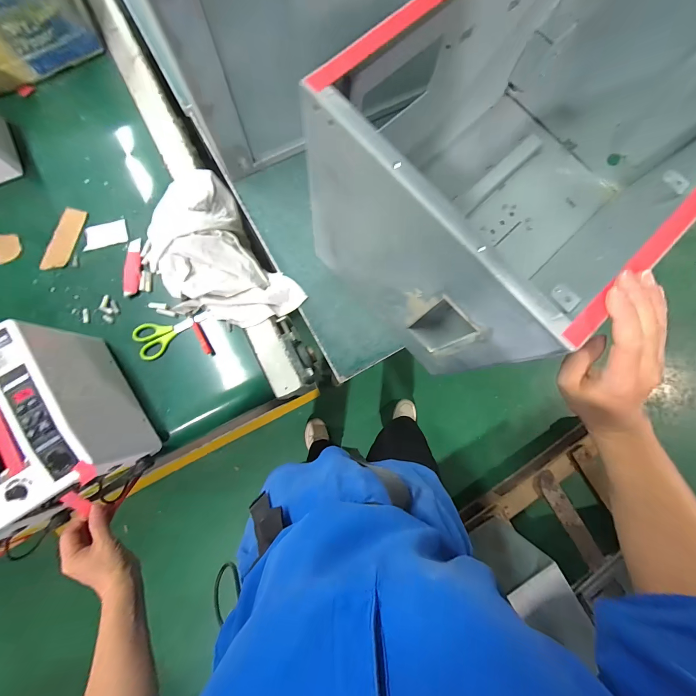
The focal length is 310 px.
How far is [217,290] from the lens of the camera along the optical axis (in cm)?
50.2

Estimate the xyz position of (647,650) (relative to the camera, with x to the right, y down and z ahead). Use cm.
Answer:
(21.8, 22.0, 22.4)

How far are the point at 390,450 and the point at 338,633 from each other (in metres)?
0.45

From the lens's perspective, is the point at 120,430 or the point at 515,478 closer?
the point at 120,430

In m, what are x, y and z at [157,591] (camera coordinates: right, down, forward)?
(-0.613, 0.785, 0.993)

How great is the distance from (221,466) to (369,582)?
3.546 ft

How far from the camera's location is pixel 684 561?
242 millimetres

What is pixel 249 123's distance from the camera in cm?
49.4

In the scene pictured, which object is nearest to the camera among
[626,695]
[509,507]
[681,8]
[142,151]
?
[626,695]

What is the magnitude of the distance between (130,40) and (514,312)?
86.1 cm

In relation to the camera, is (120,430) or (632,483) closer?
(632,483)

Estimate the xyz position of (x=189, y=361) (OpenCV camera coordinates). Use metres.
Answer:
(-0.259, 0.022, 0.501)

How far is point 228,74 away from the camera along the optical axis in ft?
1.37

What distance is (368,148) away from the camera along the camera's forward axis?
24.5 cm

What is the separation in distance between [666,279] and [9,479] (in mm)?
2206

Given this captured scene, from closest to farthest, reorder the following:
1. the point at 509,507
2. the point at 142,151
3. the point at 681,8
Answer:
1. the point at 681,8
2. the point at 142,151
3. the point at 509,507

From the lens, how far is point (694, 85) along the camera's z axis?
42.6 centimetres

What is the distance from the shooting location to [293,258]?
0.55m

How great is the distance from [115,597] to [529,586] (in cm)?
92.1

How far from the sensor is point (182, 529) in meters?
1.07

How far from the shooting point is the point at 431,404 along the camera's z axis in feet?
4.11

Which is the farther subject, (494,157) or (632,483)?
(494,157)

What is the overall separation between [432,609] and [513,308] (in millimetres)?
217
